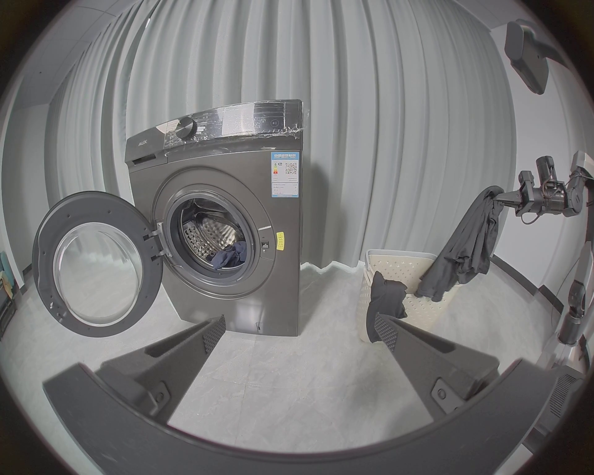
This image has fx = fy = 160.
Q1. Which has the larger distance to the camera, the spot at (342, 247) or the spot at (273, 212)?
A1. spot at (342, 247)

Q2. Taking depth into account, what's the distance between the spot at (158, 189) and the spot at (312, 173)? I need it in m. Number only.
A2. 0.776

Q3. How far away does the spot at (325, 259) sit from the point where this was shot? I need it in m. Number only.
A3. 1.094

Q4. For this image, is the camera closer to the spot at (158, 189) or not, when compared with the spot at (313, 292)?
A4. yes

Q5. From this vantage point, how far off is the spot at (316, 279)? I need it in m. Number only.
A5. 1.040

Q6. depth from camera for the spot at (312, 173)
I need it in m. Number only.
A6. 0.920

